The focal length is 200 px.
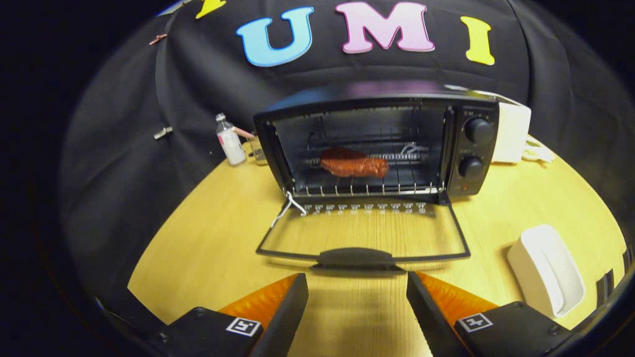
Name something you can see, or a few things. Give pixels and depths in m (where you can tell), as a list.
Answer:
- table (211, 254): 0.301 m
- door (363, 229): 0.268 m
- food (354, 164): 0.295 m
- toaster oven (379, 148)

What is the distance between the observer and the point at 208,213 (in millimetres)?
418

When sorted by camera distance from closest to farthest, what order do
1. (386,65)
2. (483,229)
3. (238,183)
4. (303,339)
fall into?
(303,339) → (483,229) → (238,183) → (386,65)

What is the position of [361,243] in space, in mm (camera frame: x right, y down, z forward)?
(56, 98, 250)

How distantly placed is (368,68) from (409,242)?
0.708 metres

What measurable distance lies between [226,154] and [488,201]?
2.170 ft

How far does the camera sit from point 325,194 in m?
0.297

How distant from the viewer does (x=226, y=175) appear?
1.856 ft

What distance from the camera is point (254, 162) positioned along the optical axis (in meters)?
0.593

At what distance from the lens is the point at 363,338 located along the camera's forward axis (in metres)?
0.139

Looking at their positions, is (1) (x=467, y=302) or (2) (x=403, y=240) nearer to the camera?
(1) (x=467, y=302)

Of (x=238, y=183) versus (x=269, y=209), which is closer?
(x=269, y=209)

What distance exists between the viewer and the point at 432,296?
85 mm

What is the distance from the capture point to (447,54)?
0.518 m

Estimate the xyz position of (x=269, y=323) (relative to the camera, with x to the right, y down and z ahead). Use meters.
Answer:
(-0.028, 0.078, 0.073)

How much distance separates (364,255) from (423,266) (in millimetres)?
79

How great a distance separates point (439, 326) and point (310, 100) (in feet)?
0.931

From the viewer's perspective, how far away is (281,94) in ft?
2.501
